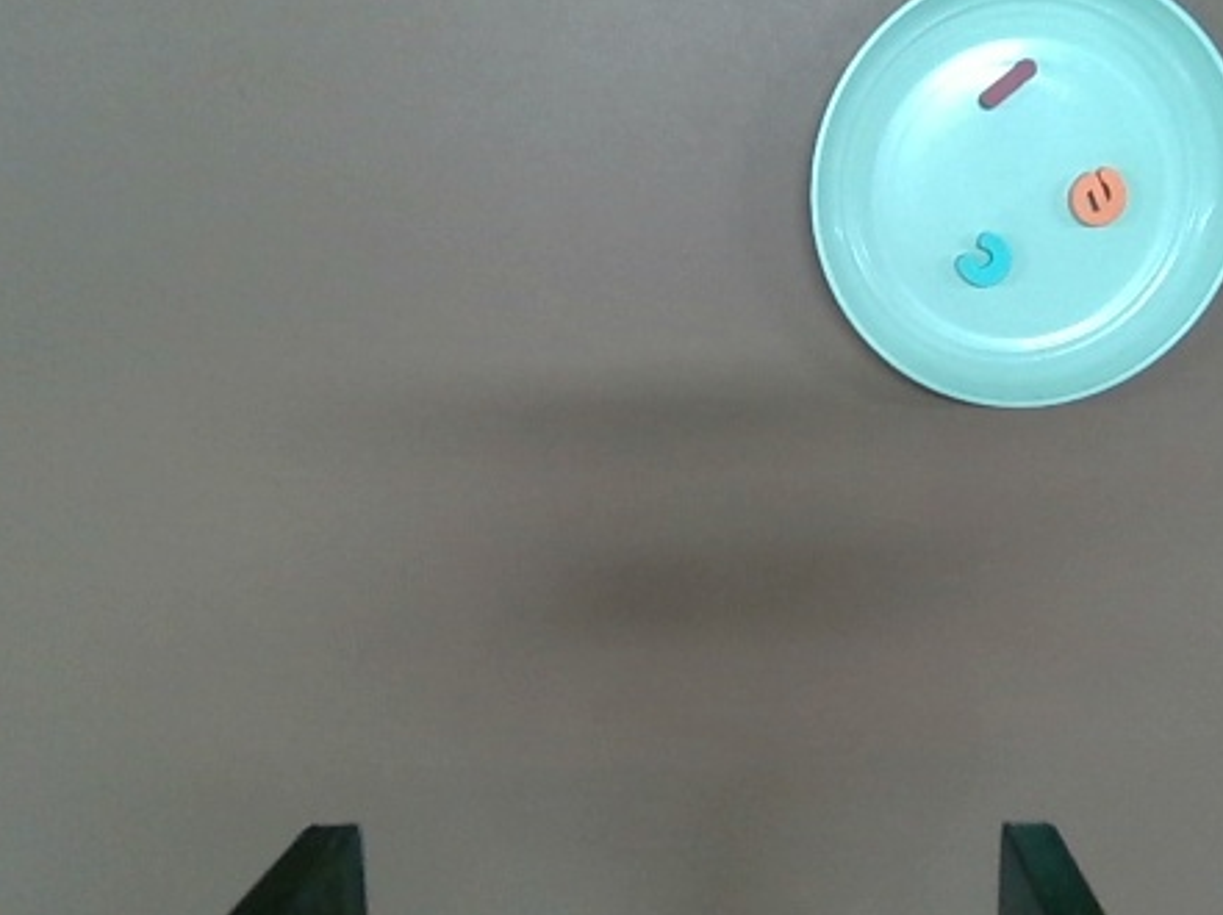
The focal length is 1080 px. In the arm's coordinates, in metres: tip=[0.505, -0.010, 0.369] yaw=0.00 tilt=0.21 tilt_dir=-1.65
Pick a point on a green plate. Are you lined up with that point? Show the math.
Green plate: pixel (1163, 67)
Going straight down, the gripper lands at: (744, 345)
Offset right in the image ≈ 0.190 m
Offset up in the image ≈ 0.125 m
Image right, in the arm's axes = (cos(yaw), sin(yaw)) = (cos(0.00), sin(0.00)) = (1.000, 0.000)
Image up, in the arm's axes = (-sin(yaw), cos(yaw)) = (0.000, 1.000)
Move = offset right * image right + offset up * image up = 0.190 * (1.000, 0.000) + 0.125 * (0.000, 1.000) = (0.190, 0.125) m
Target = tip + move = (0.505, -0.010) + (0.190, 0.125) = (0.695, 0.115) m
Distance to move = sqrt(0.190^2 + 0.125^2) = 0.227 m
Lined up (within 0.02 m)? 0.227 >= 0.02, so no
